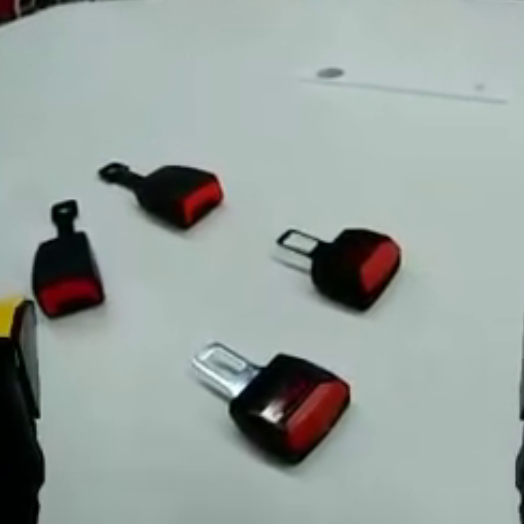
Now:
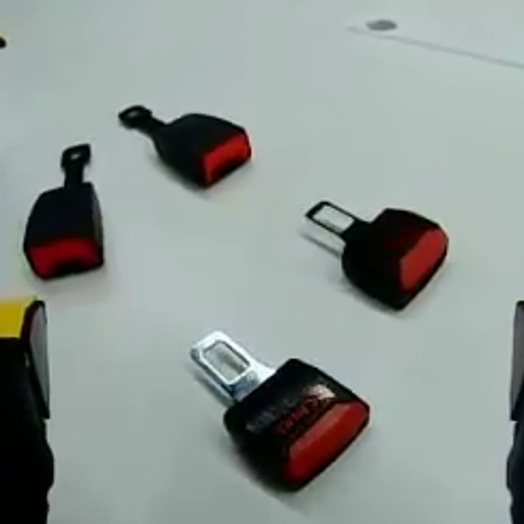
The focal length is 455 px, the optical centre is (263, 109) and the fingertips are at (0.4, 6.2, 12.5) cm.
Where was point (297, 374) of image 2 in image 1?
[285, 365]
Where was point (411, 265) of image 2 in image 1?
[370, 272]
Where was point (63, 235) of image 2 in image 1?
[64, 277]
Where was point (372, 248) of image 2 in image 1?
[335, 262]
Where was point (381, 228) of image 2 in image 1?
[341, 246]
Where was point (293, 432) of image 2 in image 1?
[288, 409]
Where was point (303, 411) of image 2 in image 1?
[295, 391]
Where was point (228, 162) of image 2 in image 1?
[204, 205]
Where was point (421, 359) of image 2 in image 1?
[390, 349]
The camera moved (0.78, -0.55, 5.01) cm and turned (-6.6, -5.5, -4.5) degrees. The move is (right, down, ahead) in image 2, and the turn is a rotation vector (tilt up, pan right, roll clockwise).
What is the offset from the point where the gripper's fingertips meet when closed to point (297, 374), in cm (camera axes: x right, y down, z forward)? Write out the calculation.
Same point in image 1: (285, 365)
Lens distortion: noticeable, but triangulation still works here
Corrected for the turn = (285, 365) rotated by (6.6, 5.5, 4.5) degrees = (309, 304)
Disparity in y = 304 - 374 = -70 px
Pixels from centre = 304 - 109 = 195 px
Depth = (focal length × move down - pixels from centre × move ahead) / disparity = (455 × (-0.55) - 195 × 5.01) / (-70) = (-250.25 - 976.95) / (-70) = -1227.2 / (-70) = 17.5 cm
Right of the camera ≈ 1.5 cm
Down from the camera ≈ 11.6 cm
Offset = (right, down, depth) - fingertips = (1.5, 11.6, 17.5) - (0.4, 6.2, 12.5) = (1.1, 5.4, 5.0) cm
If I closed now, would that point be between the fingertips? no
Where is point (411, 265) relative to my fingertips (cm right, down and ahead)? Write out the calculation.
Same point in image 1: (370, 272)
Lens distortion: noticeable, but triangulation still works here
Corrected for the turn = (370, 272) rotated by (6.6, 5.5, 4.5) degrees = (402, 228)
Disparity in y = 228 - 265 = -37 px
Pixels from centre = 228 - 109 = 119 px
Depth = (focal length × move down - pixels from centre × move ahead) / disparity = (455 × (-0.55) - 119 × 5.01) / (-37) = (-250.25 - 596.19) / (-37) = -846.44 / (-37) = 22.9 cm
Right of the camera ≈ 8.1 cm
Down from the camera ≈ 8.5 cm
Offset = (right, down, depth) - fingertips = (8.1, 8.5, 22.9) - (0.4, 6.2, 12.5) = (7.7, 2.3, 10.4) cm
If I closed now, would that point be between the fingertips? no
